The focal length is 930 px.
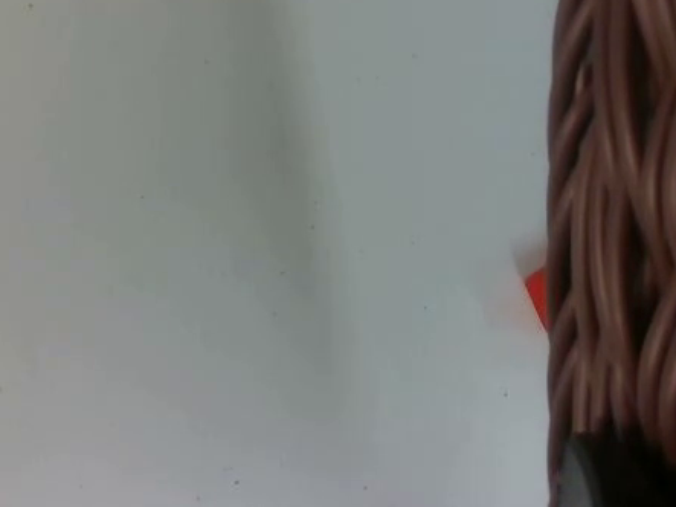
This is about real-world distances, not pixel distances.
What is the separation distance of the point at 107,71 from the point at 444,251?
165mm

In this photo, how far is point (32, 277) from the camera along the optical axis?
1.043 ft

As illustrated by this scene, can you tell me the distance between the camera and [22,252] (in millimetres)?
317

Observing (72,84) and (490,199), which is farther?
(490,199)

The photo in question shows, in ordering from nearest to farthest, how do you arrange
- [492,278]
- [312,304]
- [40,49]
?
[40,49], [312,304], [492,278]

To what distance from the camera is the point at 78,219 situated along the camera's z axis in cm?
32.8

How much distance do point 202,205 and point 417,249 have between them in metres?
0.10

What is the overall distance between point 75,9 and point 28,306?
0.11m

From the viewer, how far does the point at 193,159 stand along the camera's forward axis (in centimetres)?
35.3

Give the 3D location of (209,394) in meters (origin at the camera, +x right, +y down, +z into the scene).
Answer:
(-0.048, 0.053, 0.349)

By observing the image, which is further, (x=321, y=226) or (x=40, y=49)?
(x=321, y=226)

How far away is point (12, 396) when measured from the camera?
31.2 centimetres

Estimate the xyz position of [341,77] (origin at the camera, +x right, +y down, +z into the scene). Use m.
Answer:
(0.001, -0.074, 0.392)

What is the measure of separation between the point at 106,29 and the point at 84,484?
16.2cm

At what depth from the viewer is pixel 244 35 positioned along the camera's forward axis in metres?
0.37

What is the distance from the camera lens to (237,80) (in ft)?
1.20

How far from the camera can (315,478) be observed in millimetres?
370

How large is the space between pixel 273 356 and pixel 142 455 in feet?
0.21

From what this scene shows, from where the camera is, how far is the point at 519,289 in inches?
17.10

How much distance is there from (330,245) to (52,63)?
0.422 feet

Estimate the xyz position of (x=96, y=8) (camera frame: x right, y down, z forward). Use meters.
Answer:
(-0.088, -0.089, 0.337)

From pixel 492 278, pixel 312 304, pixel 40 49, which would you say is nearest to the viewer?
pixel 40 49
